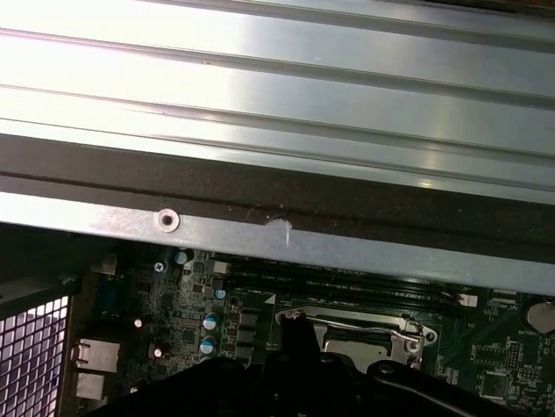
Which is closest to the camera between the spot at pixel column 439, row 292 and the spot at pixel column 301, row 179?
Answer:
The spot at pixel column 301, row 179
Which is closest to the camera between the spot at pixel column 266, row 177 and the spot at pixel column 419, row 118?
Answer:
The spot at pixel column 266, row 177
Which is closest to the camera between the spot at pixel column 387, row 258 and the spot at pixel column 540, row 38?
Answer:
The spot at pixel column 387, row 258
